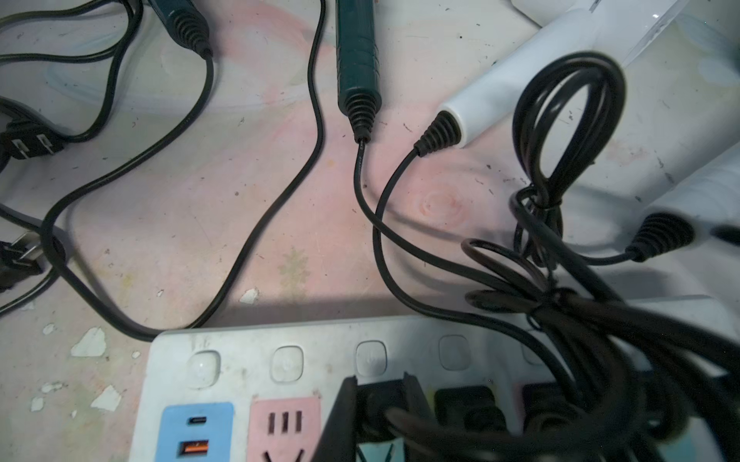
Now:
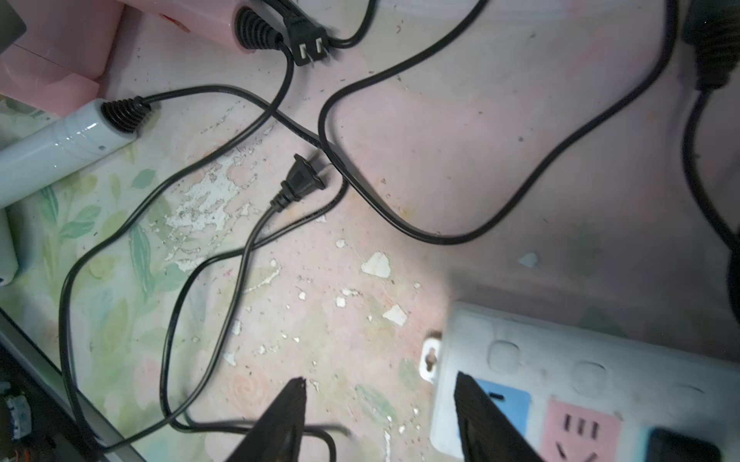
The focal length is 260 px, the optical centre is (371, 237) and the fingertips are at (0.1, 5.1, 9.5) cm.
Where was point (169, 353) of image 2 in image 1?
out of view
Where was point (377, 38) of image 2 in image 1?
[114, 132]
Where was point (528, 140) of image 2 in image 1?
[242, 194]
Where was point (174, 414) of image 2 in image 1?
out of view
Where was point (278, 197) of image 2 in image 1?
out of view
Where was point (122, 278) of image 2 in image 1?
out of view
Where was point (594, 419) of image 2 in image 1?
[296, 407]
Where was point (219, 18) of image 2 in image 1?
out of view
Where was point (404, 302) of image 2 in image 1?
[119, 379]
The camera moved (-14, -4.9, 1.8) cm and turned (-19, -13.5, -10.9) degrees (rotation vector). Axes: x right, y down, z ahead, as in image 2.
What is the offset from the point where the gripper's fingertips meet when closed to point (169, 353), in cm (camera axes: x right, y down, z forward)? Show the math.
Match in image 1: out of view, so can't triangulate
Depth by eye ~ 19.7 cm
Right of the camera ~ -15.4 cm
Down from the camera ~ 8.2 cm
Offset = (right, down, depth) - fingertips = (-15.4, 8.2, 19.7) - (0.1, 5.1, 9.5) = (-15.5, 3.1, 10.2) cm
Between the fingers? no
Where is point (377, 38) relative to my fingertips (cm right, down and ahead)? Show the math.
Match in image 1: (114, 132)
Lens distortion: small
Without the rotation = (114, 132) rotated by (19, 13.5, 10.9) degrees = (204, -1)
Disparity in x = 204 - 377 = -173 px
Pixels from centre = 204 - 371 = -167 px
Depth = (focal length * move right - pixels from centre * move ahead) / disparity = (260 * (-14) - (-167) * 1.8) / (-173) = (-3640 - (-300.6)) / (-173) = -3339.4 / (-173) = 19.3 cm
Right of the camera ~ 0.4 cm
Down from the camera ~ -13.8 cm
Offset = (right, down, depth) - fingertips = (0.4, -13.8, 19.3) - (0.1, 5.1, 9.5) = (0.3, -18.9, 9.8) cm
Between the fingers? no
